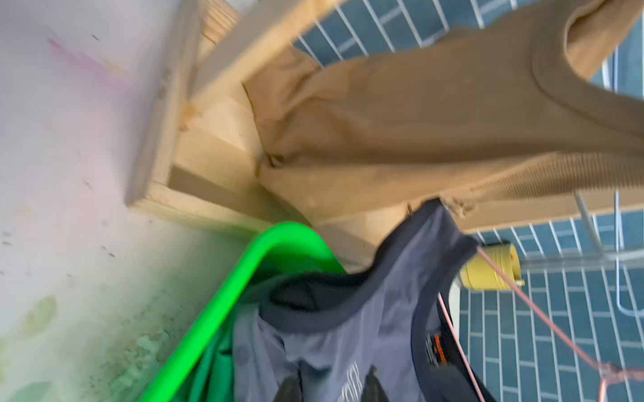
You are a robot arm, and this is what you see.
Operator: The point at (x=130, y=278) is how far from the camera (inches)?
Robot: 11.2
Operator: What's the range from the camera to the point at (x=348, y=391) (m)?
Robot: 0.246
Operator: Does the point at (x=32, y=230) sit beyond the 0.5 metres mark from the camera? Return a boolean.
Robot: false
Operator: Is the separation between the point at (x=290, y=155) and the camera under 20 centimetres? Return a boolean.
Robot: false
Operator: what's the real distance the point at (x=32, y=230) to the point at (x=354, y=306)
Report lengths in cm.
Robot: 26.6
